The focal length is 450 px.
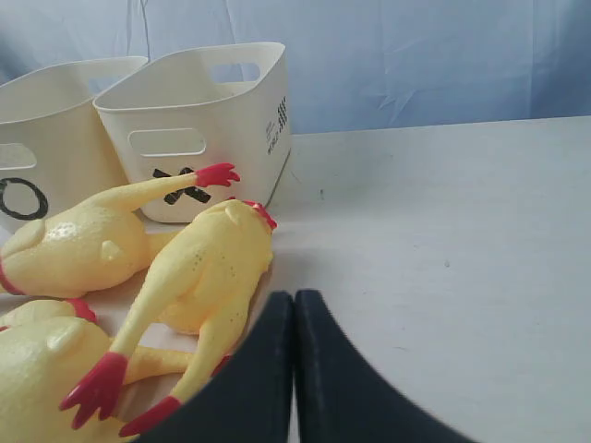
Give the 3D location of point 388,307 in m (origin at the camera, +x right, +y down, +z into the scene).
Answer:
(0.076, 0.086, 0.369)

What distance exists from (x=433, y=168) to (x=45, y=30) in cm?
75.0

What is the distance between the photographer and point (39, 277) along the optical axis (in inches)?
15.67

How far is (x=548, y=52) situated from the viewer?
2.259 feet

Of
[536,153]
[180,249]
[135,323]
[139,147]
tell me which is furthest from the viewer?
[536,153]

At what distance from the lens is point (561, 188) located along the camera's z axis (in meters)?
0.479

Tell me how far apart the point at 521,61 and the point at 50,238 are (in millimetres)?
684

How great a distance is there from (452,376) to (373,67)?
0.558 meters

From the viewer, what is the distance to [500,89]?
73.1 centimetres

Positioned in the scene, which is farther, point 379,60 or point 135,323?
point 379,60

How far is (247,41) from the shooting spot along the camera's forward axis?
30.24 inches

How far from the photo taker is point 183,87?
25.33 inches

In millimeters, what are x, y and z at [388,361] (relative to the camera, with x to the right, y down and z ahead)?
(67, 113, 325)

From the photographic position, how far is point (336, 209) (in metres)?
0.505

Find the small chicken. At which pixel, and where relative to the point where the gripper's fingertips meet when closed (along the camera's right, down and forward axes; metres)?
(203, 267), offset (-0.065, 0.015, 0.209)

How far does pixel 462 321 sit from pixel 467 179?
0.220m

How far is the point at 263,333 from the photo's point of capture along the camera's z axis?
93 millimetres

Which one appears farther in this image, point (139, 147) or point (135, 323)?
point (139, 147)
